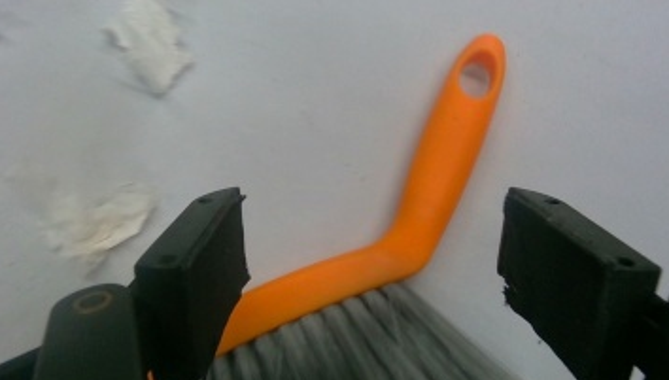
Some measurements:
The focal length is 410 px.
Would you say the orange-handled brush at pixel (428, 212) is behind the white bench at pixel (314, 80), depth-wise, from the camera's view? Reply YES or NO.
NO
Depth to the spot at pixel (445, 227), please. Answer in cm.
15.9 centimetres
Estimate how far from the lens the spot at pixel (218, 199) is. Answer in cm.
9.3 centimetres
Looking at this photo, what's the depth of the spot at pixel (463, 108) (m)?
0.167 metres
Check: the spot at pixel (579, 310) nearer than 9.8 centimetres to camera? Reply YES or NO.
YES
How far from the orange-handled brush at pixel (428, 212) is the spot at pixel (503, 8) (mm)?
118 millimetres
